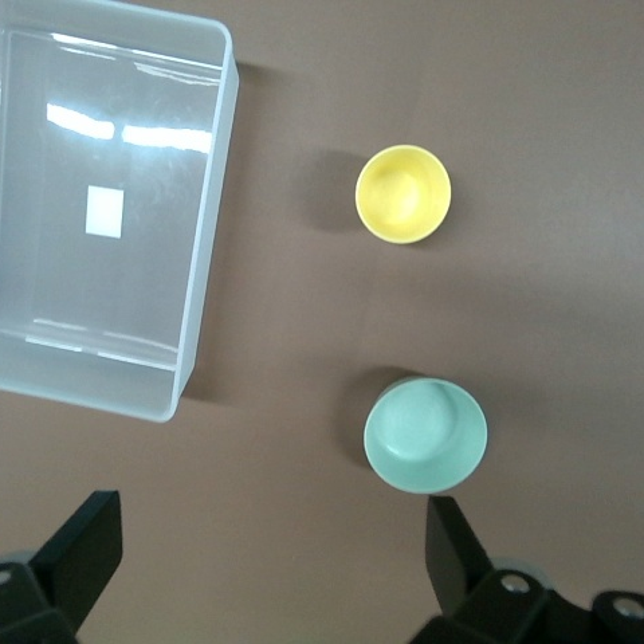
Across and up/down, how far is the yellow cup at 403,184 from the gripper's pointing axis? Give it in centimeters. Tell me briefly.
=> You'd move 10.1 cm right and 16.9 cm up.
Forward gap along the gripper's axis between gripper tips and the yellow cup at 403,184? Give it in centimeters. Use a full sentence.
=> The gripper's remaining advance to be level with the yellow cup at 403,184 is 34.5 cm.
